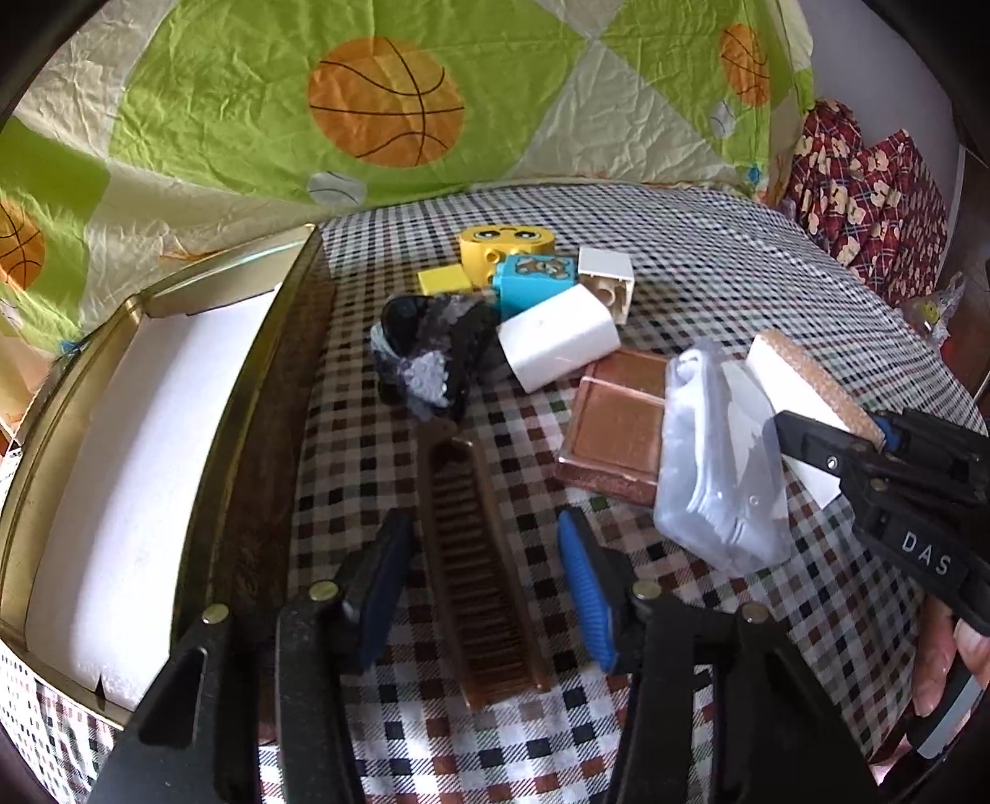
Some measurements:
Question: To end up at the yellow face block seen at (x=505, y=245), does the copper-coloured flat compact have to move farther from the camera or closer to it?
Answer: Farther.

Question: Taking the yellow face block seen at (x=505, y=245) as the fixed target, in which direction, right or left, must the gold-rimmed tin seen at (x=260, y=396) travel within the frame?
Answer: Right.

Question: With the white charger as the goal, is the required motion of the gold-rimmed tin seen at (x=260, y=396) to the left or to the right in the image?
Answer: Right.

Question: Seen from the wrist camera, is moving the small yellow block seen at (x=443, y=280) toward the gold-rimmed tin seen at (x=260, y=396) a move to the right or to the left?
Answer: Left.

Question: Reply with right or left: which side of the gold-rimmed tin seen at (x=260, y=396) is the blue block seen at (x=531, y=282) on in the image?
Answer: Right.

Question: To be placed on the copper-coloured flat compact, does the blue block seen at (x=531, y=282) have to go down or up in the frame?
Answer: Down.

